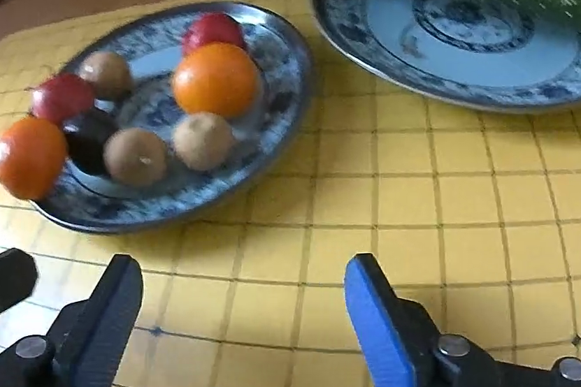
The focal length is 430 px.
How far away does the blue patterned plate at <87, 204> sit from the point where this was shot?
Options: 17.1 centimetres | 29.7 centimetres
17.1 centimetres
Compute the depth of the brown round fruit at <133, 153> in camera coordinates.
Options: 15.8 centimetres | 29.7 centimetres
15.8 centimetres
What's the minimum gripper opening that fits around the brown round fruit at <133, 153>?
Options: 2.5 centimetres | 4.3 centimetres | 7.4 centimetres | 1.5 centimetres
2.5 centimetres
